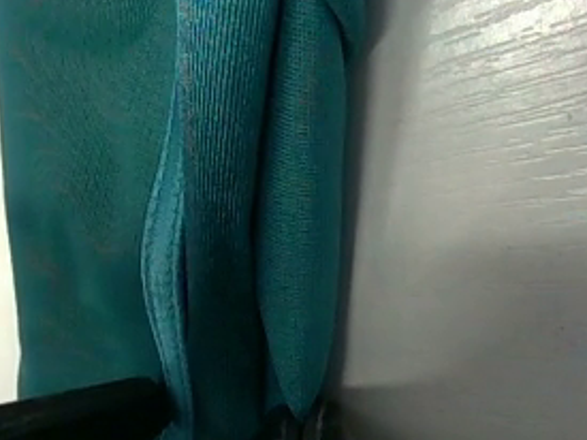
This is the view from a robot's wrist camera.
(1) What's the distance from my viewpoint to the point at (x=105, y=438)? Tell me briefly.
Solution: Somewhere near 0.162 meters.
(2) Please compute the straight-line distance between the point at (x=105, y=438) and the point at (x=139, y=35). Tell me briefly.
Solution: approx 0.075 meters
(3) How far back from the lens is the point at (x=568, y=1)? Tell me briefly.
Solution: 0.096 meters from the camera.
